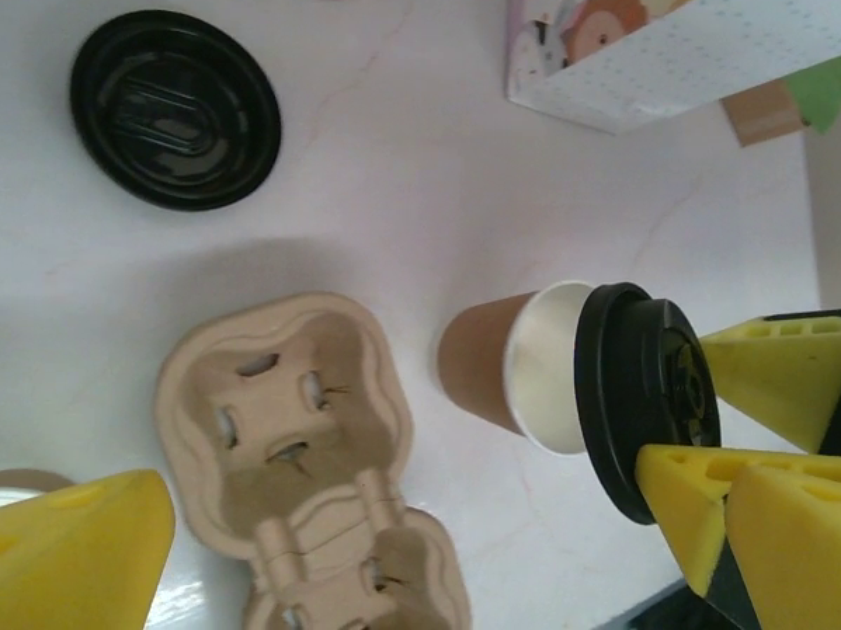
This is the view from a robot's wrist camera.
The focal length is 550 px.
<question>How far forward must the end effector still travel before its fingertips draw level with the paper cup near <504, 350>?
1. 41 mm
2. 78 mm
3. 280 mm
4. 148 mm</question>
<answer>4</answer>
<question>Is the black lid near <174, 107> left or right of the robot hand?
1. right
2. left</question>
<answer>2</answer>
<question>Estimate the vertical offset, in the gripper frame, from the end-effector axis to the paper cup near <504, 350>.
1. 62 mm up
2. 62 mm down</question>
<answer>2</answer>
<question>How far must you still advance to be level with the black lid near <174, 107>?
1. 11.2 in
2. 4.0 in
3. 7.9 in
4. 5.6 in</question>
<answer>3</answer>
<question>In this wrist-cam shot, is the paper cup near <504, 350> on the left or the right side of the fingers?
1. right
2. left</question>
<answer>1</answer>
